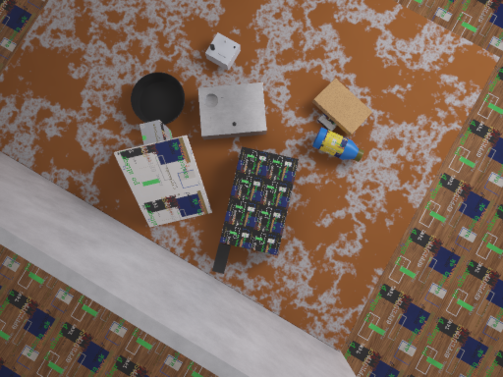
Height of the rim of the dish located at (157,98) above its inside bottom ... 3 centimetres
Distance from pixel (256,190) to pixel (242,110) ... 20 centimetres
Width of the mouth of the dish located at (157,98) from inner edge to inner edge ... 13 centimetres
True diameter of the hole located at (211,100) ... 3 centimetres
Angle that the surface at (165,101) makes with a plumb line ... 90 deg
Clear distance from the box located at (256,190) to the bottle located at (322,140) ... 5 centimetres
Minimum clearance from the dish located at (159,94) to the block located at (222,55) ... 10 centimetres
